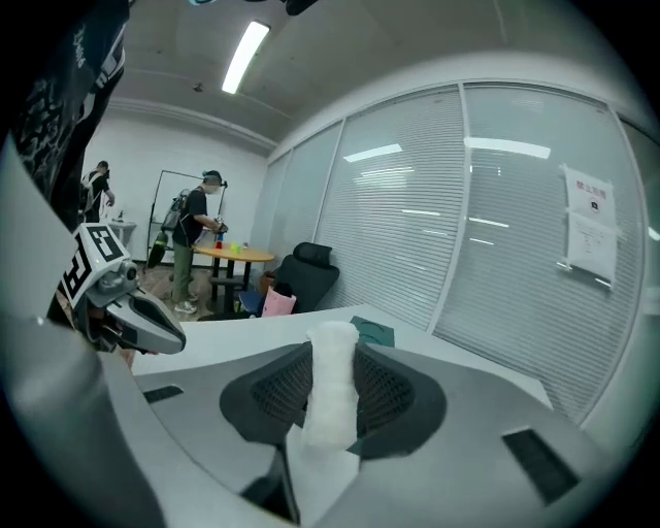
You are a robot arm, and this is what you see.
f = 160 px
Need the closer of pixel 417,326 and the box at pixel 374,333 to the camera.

the box at pixel 374,333

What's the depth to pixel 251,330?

~424 mm

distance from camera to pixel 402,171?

~870 mm

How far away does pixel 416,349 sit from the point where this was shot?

~523 mm

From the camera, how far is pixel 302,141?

~1864 mm

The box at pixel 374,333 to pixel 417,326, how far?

~448 mm

